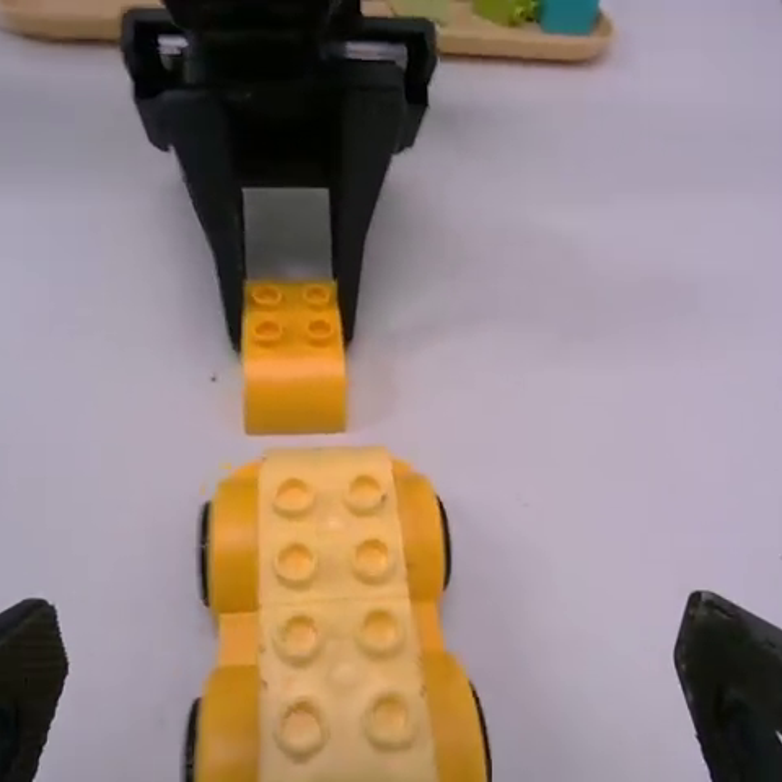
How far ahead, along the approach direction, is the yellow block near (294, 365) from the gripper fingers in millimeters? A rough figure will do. 110mm
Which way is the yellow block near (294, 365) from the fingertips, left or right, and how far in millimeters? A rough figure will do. left by 22mm
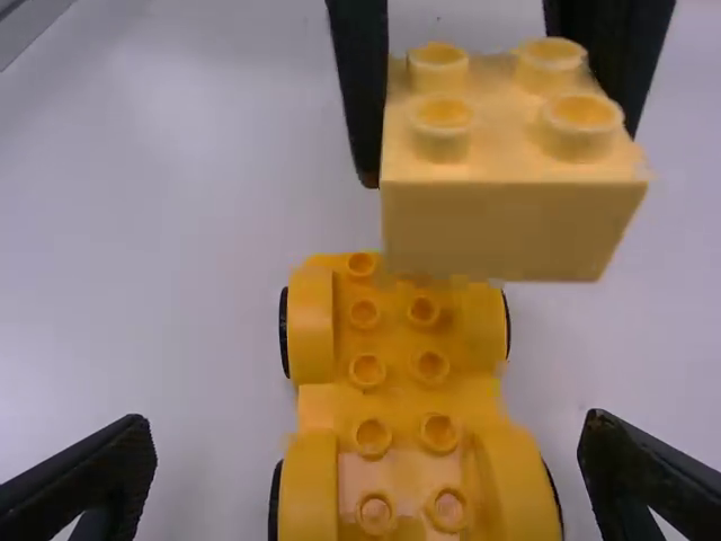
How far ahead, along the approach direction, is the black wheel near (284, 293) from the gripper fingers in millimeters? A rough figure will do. 35mm
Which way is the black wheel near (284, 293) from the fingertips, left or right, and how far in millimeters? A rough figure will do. left by 22mm
